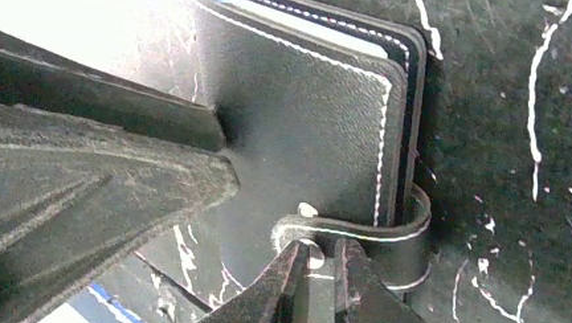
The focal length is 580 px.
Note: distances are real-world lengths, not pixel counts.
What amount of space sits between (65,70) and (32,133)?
0.032m

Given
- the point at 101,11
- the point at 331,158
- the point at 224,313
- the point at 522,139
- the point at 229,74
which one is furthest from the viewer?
the point at 101,11

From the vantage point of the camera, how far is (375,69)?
0.128m

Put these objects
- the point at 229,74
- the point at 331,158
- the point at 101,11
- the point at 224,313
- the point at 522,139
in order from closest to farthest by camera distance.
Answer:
the point at 224,313 → the point at 522,139 → the point at 331,158 → the point at 229,74 → the point at 101,11

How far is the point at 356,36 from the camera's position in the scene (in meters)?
0.136

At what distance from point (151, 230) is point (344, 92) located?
0.067 meters

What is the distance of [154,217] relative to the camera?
161mm

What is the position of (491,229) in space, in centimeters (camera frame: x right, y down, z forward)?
(5.2, 1.7, 13.9)

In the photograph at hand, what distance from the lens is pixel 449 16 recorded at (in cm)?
12.3

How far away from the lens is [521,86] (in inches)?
4.63

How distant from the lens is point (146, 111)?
0.167m

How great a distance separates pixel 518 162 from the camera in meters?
0.125

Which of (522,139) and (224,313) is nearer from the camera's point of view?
(224,313)

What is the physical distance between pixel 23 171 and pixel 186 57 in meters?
0.079

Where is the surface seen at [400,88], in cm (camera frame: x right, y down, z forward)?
(2.6, -1.6, 12.6)

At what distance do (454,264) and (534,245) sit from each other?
0.086 feet

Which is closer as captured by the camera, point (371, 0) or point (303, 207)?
point (371, 0)

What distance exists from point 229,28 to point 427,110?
59 mm

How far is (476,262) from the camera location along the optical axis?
147mm

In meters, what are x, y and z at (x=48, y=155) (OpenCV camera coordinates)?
(-0.055, -0.001, 0.140)

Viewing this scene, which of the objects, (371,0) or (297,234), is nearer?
(371,0)

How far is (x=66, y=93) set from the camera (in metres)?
0.157

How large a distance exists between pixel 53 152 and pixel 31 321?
0.045m
